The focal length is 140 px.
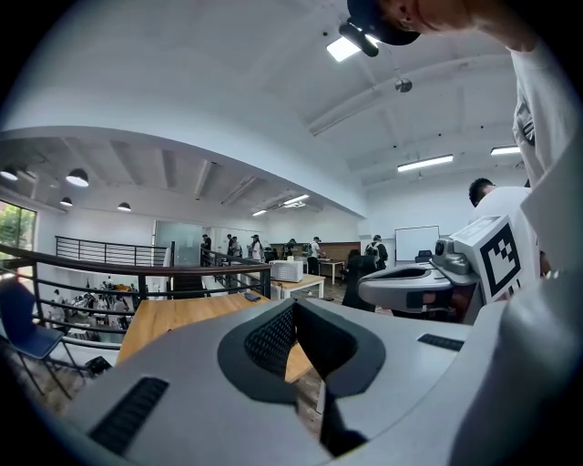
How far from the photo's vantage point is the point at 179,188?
169.34 inches

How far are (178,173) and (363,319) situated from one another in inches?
209.43

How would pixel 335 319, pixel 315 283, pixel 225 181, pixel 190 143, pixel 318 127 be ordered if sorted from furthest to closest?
pixel 225 181, pixel 318 127, pixel 315 283, pixel 190 143, pixel 335 319

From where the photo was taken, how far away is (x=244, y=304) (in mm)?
971

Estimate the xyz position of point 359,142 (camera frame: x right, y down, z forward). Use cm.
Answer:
(149.2, -196.6, 257.2)

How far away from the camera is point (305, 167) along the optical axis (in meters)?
2.169

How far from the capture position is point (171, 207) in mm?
4294

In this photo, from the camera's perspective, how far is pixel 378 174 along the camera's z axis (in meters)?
3.435

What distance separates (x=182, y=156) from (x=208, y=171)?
84.9cm

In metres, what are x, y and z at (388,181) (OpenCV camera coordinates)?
(2.885, -1.481, 3.508)

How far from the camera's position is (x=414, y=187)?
3113mm

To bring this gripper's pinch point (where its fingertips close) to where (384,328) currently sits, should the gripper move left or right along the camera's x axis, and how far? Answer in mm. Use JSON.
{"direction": "right", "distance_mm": 37}

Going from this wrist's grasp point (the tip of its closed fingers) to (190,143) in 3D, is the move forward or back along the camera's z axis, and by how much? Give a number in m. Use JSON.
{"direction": "forward", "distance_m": 0.908}

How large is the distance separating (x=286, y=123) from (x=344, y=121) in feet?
3.654

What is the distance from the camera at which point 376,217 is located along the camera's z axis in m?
3.866

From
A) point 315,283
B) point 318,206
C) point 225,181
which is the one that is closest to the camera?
point 315,283

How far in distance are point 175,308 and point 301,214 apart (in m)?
5.282

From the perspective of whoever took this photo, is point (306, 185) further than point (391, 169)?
No

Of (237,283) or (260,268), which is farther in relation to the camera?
(237,283)

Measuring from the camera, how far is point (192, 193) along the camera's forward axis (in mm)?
4822

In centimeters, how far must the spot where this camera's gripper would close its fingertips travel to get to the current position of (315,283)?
196.6

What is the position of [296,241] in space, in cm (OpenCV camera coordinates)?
(18.6, 43.3, 555.0)

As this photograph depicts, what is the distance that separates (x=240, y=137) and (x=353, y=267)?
2.067 metres

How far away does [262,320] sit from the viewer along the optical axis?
0.073m

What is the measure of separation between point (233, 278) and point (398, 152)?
4.591 m

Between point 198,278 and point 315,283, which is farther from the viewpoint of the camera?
point 198,278

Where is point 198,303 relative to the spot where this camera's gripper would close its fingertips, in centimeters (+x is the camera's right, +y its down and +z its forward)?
(-71.5, 49.6, 74.4)
